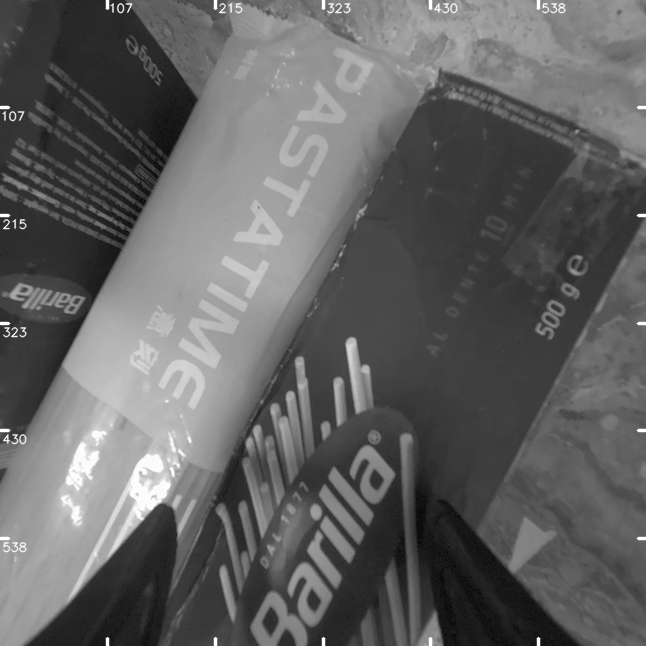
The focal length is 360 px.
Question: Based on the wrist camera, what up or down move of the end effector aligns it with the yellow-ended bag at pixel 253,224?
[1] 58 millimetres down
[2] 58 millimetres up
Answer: 2

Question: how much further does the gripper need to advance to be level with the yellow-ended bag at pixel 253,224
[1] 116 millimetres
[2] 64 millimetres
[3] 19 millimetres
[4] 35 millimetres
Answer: 2

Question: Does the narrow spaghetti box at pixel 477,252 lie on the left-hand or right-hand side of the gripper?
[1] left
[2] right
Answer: 2

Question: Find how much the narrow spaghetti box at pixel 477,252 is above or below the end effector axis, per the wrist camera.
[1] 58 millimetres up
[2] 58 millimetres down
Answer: 1

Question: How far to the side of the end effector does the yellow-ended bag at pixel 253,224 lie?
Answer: 14 millimetres to the left

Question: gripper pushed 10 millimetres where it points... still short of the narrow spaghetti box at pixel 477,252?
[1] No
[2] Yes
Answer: 2

